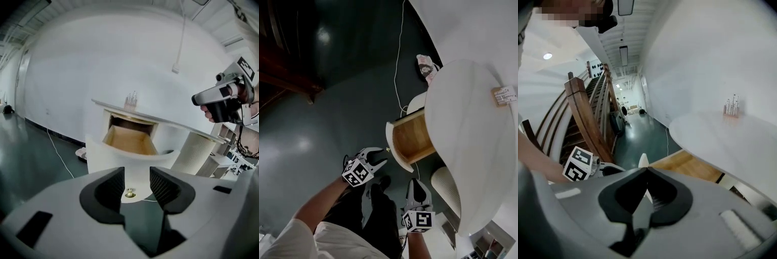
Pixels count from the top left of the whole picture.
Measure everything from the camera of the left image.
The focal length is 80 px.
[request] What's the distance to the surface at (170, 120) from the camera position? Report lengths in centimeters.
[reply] roughly 86 centimetres
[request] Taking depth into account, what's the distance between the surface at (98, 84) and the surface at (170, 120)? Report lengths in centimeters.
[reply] roughly 98 centimetres
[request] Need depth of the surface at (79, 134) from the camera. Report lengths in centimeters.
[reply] roughly 103 centimetres
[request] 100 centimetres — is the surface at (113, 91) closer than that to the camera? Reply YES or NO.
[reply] YES
